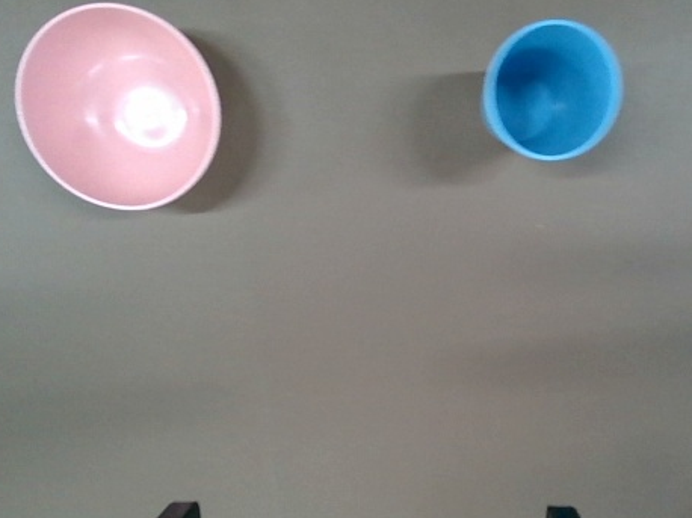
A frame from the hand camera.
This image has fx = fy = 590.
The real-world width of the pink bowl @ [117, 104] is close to 0.14 metres.
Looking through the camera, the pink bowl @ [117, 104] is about 0.44 metres away.
